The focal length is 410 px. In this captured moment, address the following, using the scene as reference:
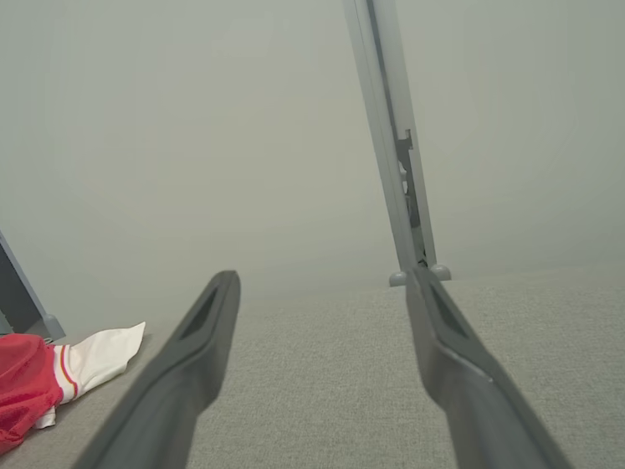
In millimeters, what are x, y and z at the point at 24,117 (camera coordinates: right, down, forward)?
(-607, -246, 873)

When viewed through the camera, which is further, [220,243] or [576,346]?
[220,243]

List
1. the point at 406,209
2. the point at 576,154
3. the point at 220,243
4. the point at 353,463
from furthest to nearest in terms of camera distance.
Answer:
the point at 220,243 > the point at 406,209 > the point at 576,154 > the point at 353,463

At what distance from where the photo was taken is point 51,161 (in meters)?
0.898

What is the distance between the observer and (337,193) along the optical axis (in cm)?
75.8

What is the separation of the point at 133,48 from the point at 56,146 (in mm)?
292

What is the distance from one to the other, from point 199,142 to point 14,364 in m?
0.495

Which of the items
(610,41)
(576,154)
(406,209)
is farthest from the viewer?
(406,209)

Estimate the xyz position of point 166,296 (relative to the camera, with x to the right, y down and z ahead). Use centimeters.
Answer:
(-34.2, 14.7, 96.2)

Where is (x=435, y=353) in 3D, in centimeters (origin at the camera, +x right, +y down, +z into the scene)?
(2.4, 2.4, 8.0)

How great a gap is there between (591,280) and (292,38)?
55.5 cm

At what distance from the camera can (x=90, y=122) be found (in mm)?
837

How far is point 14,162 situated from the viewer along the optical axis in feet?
3.037

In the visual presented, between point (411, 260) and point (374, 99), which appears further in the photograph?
point (411, 260)

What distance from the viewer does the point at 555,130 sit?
0.626 m

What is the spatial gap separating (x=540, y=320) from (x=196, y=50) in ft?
2.220

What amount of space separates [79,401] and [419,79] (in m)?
0.629

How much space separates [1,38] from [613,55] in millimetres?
1079

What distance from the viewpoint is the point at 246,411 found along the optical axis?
0.330 metres

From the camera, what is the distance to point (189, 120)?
2.558 feet

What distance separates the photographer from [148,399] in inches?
2.67

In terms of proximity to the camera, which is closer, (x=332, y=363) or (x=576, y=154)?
(x=332, y=363)

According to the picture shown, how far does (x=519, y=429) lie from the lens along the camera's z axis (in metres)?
0.062
